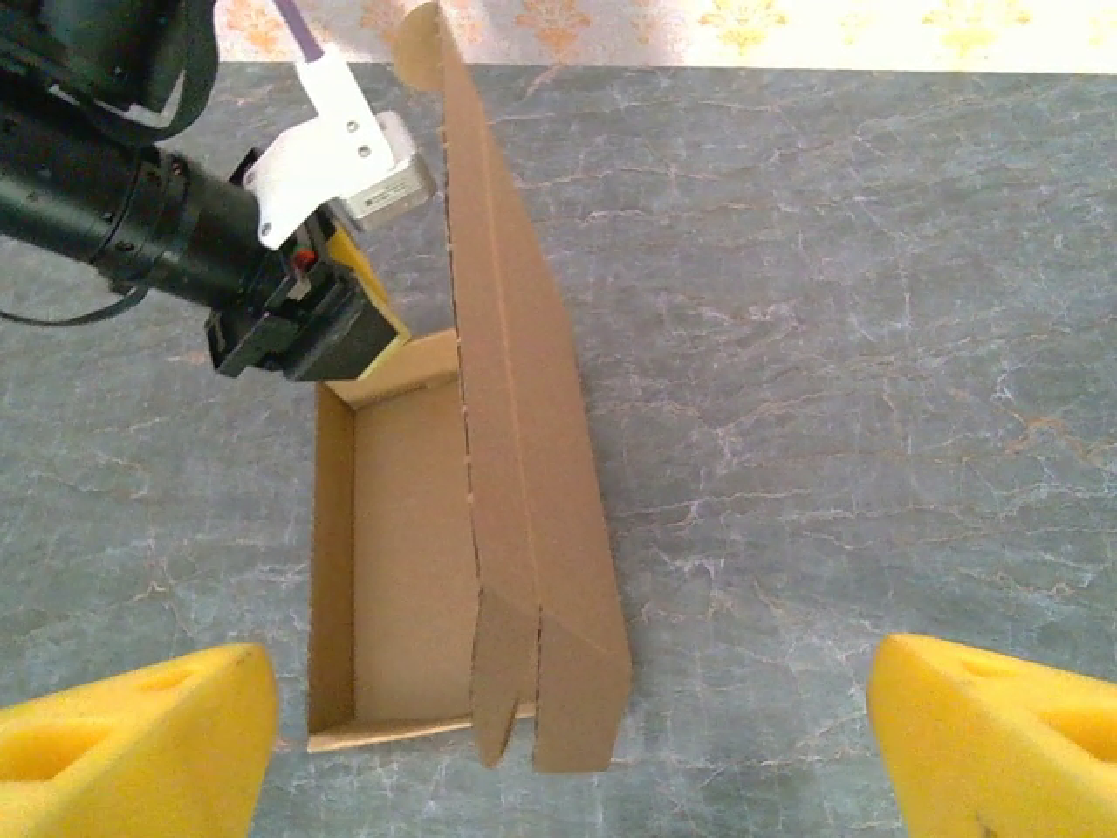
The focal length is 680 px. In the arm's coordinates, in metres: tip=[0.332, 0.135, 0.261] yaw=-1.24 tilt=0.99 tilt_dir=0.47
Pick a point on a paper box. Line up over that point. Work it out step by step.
Paper box: at (411, 559)
Spot straight below the gripper: (681, 759)
Gap right in the image ≈ -0.138 m
Gap up in the image ≈ 0.100 m
Image right, in the arm's axes = (cos(yaw), sin(yaw)) = (cos(-1.24), sin(-1.24)) = (0.325, -0.946)
Image up, in the arm's axes = (-sin(yaw), cos(yaw)) = (0.946, 0.325)
Move = gap right · image right + gap up · image up = -0.138 · (0.325, -0.946) + 0.100 · (0.946, 0.325) = (0.050, 0.163) m
Target = tip + move = (0.332, 0.135) + (0.050, 0.163) = (0.382, 0.298) m
Distance to move = √(0.050² + 0.163²) = 0.170 m
Lined up to begin with (within 0.02 m)? 0.170 ≥ 0.02, so no
